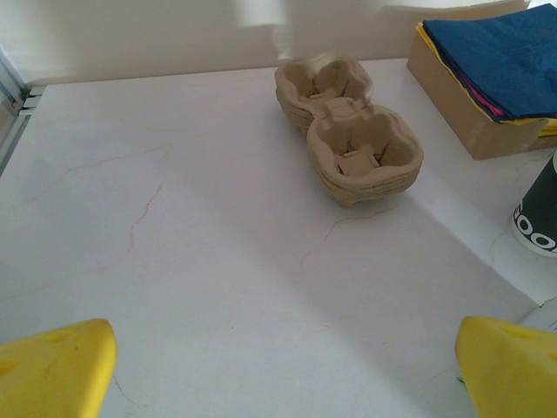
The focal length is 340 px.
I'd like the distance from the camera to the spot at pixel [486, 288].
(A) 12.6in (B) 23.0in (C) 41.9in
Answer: (A) 12.6in
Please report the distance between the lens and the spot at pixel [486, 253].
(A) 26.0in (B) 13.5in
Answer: (B) 13.5in
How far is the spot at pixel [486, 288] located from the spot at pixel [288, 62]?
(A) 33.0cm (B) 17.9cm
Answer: (A) 33.0cm
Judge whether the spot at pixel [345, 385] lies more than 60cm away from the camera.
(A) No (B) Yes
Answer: (A) No
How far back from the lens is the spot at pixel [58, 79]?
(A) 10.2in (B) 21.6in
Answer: (B) 21.6in
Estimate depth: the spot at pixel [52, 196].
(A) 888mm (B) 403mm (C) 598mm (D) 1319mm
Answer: (B) 403mm
